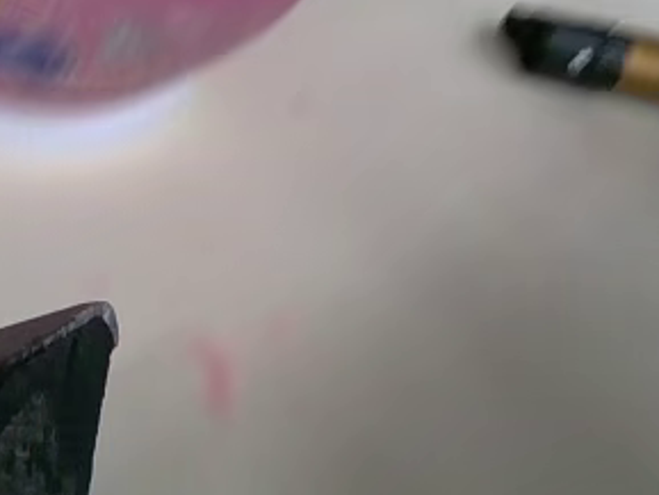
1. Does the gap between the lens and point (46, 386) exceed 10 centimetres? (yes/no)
No
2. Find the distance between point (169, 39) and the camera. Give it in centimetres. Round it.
Around 21 centimetres.
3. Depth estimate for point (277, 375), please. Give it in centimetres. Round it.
About 21 centimetres from the camera.
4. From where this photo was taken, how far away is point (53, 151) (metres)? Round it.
Its depth is about 0.25 metres.
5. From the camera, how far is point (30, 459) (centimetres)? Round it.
Close to 8 centimetres.
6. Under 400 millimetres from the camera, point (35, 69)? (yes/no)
Yes
